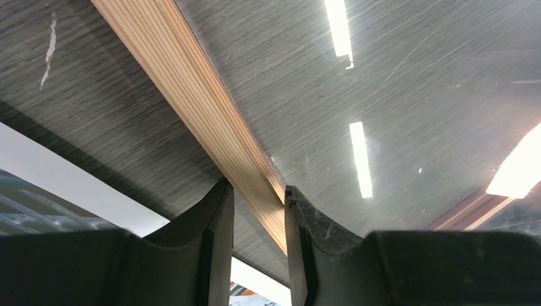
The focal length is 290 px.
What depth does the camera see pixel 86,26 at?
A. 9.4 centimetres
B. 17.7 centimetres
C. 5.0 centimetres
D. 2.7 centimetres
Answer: A
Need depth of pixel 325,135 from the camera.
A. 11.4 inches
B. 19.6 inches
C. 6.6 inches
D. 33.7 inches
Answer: C
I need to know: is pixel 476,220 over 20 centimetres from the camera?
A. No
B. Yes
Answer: B
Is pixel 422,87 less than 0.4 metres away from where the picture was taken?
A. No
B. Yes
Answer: B
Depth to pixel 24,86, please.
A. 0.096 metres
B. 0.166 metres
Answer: A
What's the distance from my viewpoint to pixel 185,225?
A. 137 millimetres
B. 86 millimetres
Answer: B
